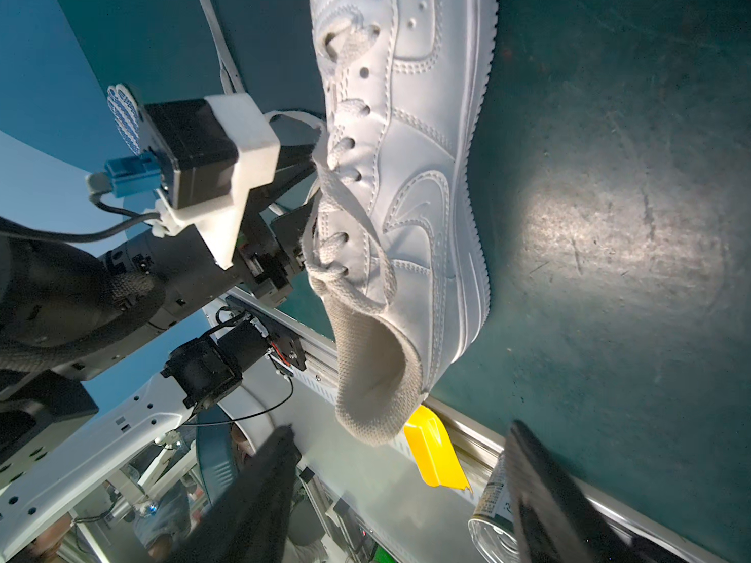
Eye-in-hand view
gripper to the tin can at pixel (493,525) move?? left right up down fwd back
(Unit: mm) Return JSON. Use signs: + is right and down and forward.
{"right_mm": 78, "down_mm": 207, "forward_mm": 79}

